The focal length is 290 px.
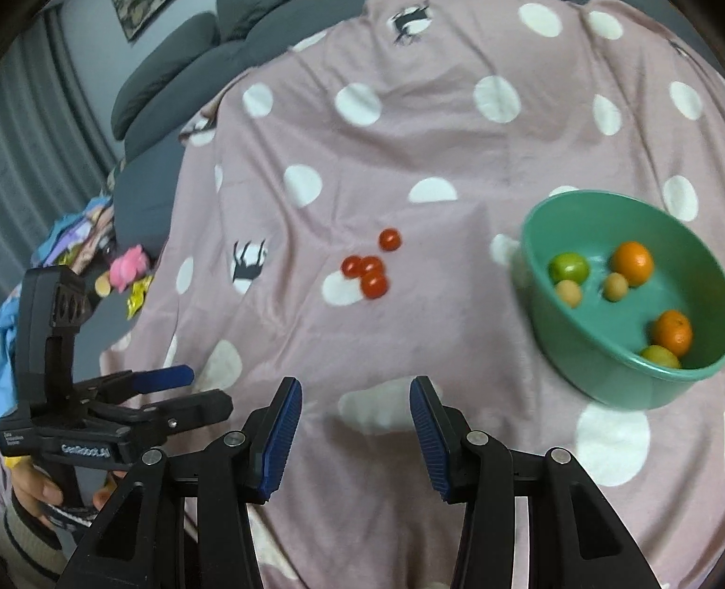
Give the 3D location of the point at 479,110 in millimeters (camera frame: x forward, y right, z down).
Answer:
(322, 162, -258)

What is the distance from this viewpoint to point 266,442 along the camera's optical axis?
0.234 ft

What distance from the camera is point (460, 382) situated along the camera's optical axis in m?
0.19

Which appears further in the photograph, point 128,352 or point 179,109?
point 179,109

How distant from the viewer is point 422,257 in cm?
32.9

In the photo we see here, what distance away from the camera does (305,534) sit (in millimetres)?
145

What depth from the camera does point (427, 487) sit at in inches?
5.82

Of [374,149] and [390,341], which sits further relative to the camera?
[374,149]

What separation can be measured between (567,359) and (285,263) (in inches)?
12.92

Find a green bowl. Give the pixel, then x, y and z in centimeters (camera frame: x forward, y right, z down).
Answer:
(596, 372), at (12.6, 13.8, 4.4)

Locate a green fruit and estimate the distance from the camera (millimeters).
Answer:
(567, 267), 213 millimeters

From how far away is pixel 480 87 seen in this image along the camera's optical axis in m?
0.30

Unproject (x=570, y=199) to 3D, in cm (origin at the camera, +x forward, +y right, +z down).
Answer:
(20.8, 19.1, -9.0)

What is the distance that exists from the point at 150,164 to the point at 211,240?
0.46m

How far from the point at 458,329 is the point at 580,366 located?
11.1cm

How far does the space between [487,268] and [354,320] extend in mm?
139

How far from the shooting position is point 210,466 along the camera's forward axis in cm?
5.7

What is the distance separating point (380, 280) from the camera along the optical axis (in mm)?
295

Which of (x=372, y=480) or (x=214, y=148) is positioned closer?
(x=372, y=480)
